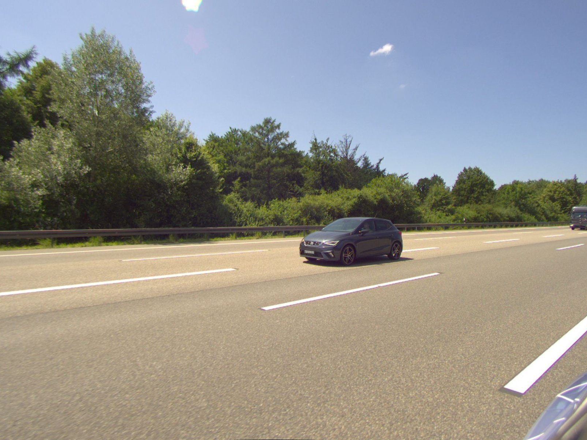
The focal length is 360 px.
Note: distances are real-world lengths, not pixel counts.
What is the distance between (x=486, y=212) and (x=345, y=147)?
25756mm

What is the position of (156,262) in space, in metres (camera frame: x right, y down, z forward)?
(-4.17, 1.25, 10.89)

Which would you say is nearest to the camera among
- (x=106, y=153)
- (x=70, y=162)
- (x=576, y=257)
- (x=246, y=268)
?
(x=246, y=268)

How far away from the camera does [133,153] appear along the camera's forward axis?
21.0 m

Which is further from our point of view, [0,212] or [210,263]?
[0,212]

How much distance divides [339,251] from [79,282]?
6905mm

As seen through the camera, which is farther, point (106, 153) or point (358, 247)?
point (106, 153)

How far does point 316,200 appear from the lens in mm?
36317

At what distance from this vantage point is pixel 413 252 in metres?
15.1

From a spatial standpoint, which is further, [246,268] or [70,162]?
[70,162]

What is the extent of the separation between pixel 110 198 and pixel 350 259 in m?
17.3

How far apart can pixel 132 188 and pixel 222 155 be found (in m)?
31.6

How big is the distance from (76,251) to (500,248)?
18519 mm

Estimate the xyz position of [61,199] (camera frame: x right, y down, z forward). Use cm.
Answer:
(-1308, -110, 1991)

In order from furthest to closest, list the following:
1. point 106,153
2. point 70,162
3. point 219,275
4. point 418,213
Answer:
point 418,213 > point 106,153 > point 70,162 > point 219,275

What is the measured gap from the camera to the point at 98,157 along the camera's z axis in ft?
69.3

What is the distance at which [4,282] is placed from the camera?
7591 millimetres

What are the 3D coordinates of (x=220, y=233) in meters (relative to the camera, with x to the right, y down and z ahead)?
(-5.30, 0.96, 26.12)

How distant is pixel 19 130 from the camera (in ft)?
92.8

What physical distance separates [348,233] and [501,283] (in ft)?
14.5

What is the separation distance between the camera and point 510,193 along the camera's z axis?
79.2 metres

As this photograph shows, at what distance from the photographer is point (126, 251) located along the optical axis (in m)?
13.9

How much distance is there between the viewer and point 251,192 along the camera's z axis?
170ft
